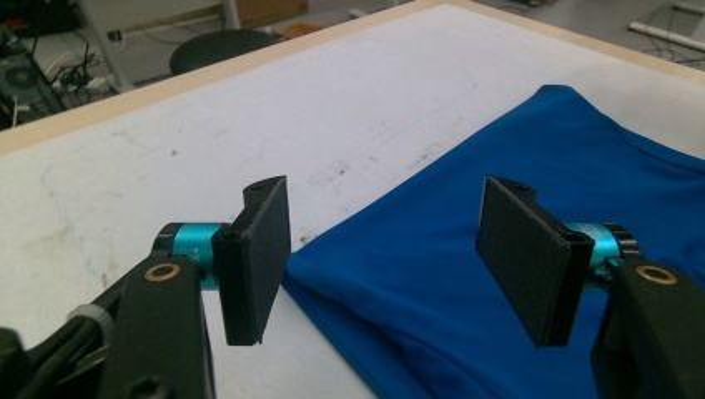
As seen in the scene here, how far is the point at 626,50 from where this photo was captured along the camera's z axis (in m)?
0.50

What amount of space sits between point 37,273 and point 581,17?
9.902ft

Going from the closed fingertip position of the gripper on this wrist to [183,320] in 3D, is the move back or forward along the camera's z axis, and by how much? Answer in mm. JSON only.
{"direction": "back", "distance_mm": 53}

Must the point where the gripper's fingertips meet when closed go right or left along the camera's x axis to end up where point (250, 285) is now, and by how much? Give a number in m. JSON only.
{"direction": "left", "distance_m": 0.032}

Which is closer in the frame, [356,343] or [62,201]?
[356,343]

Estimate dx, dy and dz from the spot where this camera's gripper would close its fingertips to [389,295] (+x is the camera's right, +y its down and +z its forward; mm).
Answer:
(12, 55, 105)

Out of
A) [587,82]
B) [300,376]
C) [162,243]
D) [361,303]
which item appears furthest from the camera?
[587,82]

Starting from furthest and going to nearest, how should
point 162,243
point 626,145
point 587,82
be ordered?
1. point 587,82
2. point 626,145
3. point 162,243

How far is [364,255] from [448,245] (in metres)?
0.06

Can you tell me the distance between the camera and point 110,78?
1588 millimetres

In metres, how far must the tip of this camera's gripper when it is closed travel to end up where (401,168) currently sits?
0.20

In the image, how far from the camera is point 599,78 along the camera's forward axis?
17.06 inches

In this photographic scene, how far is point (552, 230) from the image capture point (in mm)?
78

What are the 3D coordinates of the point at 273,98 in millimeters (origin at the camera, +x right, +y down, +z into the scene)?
(-84, -107, 382)

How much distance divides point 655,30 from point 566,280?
9.782 feet

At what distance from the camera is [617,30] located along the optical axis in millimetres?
2223

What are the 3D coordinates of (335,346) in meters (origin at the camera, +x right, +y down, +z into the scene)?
(-0.010, 0.082, 0.201)

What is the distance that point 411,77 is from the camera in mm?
422

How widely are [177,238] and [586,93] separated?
1.522 ft

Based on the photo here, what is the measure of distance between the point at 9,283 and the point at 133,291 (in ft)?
0.79

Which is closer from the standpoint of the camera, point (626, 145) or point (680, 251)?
point (680, 251)

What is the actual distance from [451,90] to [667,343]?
0.38m

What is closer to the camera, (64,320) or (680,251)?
(64,320)

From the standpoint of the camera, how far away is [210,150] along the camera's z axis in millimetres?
320

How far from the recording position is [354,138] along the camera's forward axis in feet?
1.11

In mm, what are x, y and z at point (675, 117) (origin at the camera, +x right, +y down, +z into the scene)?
(340, -87, 377)

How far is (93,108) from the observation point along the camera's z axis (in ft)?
1.20
